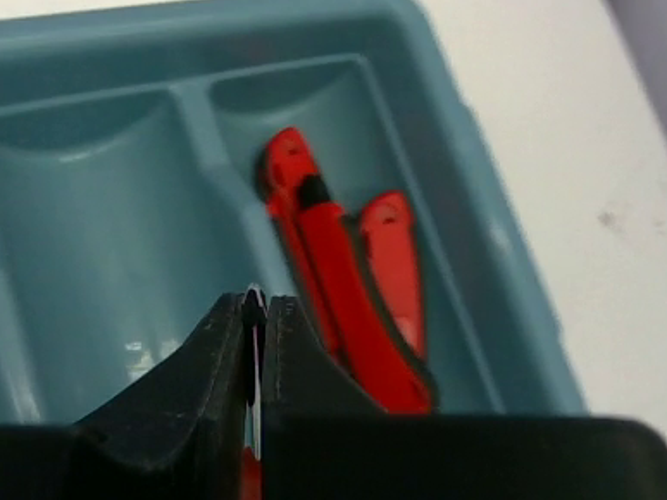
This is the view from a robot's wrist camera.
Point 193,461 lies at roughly 7 cm from the camera.
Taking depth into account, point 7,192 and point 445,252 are 23 cm apart.
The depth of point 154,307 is 34 cm.
